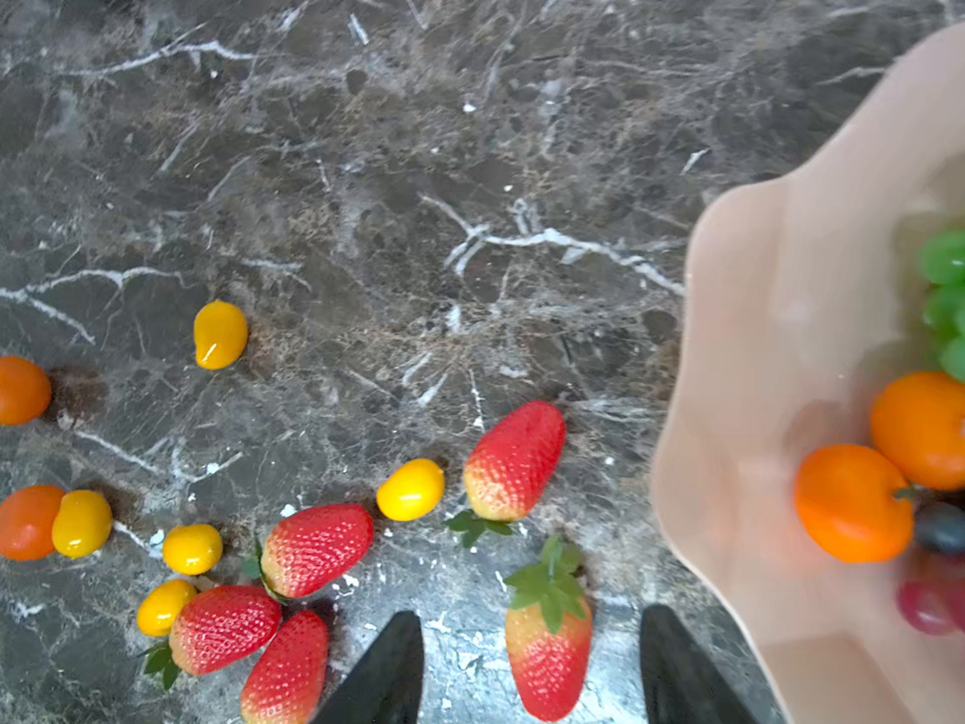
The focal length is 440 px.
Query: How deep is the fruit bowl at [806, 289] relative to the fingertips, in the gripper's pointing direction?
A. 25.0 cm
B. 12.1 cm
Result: B
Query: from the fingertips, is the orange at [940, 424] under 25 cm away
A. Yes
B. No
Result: A
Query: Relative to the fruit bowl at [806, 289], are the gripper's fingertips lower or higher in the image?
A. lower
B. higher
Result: A
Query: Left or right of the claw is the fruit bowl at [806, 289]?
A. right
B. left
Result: A
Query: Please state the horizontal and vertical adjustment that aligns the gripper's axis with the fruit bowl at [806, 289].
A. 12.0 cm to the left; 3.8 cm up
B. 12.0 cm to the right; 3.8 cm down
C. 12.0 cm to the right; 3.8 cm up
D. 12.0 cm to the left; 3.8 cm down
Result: C
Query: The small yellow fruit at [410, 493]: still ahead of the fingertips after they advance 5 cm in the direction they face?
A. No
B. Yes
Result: B
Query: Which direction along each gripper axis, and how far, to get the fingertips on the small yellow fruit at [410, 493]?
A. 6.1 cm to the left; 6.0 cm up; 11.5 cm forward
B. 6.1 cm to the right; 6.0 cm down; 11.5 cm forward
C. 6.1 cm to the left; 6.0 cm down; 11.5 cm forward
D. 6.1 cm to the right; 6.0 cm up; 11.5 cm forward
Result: C
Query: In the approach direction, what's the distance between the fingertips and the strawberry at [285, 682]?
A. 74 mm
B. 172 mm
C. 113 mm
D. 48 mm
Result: A
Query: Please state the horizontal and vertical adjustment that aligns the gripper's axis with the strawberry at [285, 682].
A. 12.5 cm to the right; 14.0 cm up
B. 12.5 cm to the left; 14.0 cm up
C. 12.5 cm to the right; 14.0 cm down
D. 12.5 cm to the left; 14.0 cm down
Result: D
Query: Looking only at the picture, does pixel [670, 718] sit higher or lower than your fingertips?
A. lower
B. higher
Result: A
